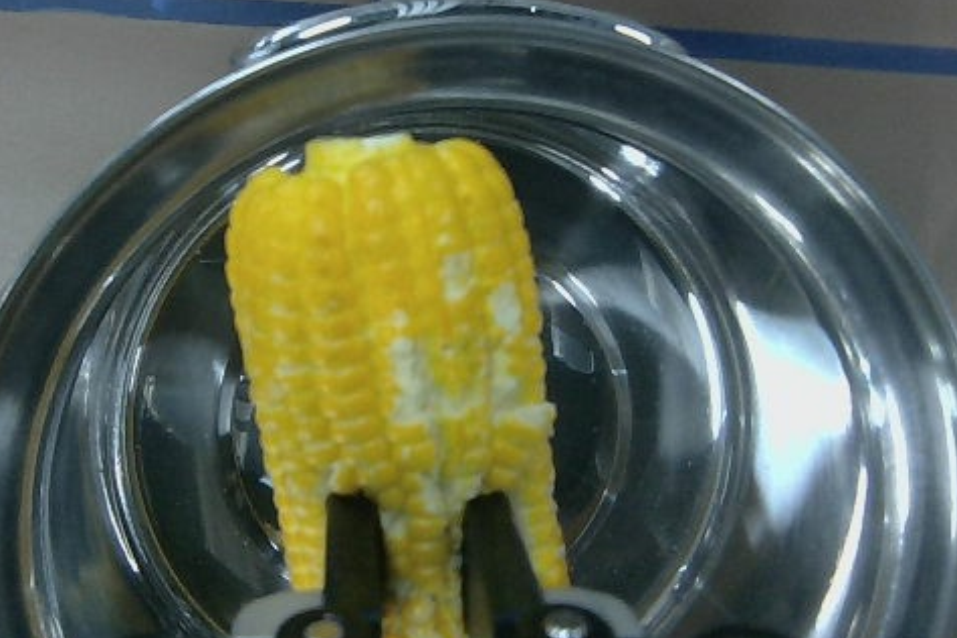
<question>how far the pot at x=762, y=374 from gripper fingers
(in inches) Digits only.</question>
<answer>5.2</answer>
